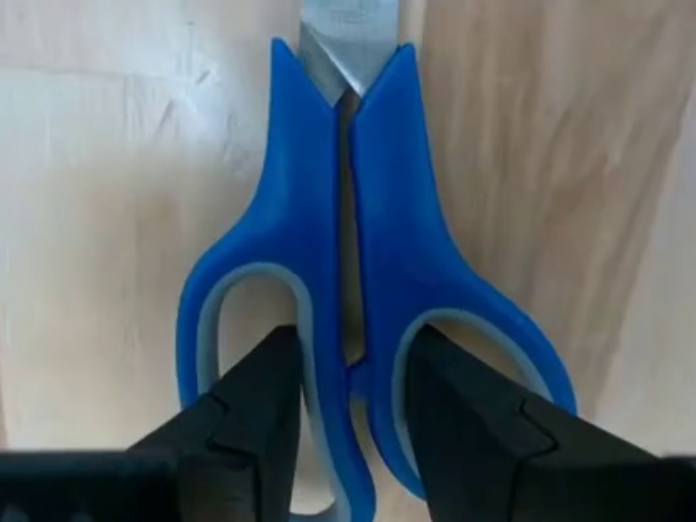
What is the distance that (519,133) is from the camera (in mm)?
99

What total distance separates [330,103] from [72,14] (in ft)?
0.17

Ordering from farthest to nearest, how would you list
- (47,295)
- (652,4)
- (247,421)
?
1. (47,295)
2. (652,4)
3. (247,421)

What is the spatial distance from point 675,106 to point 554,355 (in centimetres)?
4.8

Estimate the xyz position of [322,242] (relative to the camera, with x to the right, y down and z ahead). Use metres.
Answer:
(-0.005, -0.003, 0.096)

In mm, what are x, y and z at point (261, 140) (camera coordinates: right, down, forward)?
(-17, -23, 102)

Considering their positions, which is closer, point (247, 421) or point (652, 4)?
point (247, 421)

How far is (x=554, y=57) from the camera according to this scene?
0.09 metres

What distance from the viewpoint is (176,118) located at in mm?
102

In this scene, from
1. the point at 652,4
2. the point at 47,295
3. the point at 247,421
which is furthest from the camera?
the point at 47,295

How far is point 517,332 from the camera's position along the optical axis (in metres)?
0.10

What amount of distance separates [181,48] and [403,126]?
4.4 centimetres

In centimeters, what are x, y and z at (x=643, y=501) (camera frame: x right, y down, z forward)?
(2.2, 1.8, 4.3)

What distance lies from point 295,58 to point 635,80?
2.29 inches

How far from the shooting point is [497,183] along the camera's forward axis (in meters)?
0.10

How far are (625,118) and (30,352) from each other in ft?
0.44

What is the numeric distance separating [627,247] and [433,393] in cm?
4.9

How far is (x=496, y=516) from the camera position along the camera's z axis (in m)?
0.07

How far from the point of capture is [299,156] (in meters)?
0.09

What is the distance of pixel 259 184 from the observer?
0.10 metres

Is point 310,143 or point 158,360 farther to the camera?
point 158,360

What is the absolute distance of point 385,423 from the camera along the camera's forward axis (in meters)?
0.10
